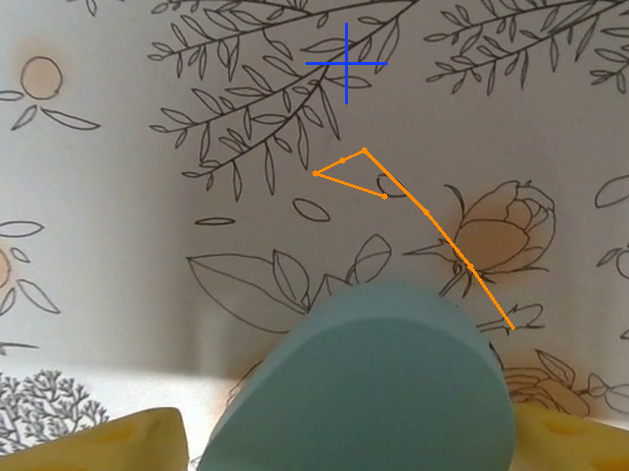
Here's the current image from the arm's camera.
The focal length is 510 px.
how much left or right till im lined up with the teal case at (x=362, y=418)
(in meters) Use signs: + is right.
0.003
